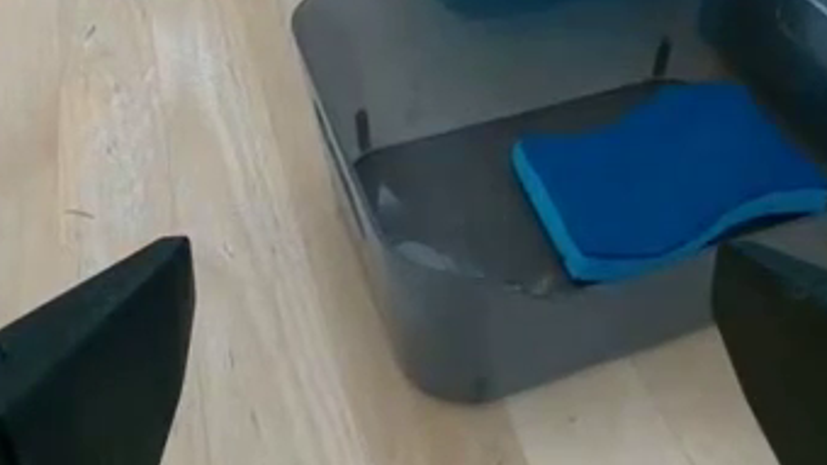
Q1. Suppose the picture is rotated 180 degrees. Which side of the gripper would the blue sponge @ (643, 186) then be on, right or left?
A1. Left.

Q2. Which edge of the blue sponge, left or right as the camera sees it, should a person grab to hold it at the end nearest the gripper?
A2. Left.

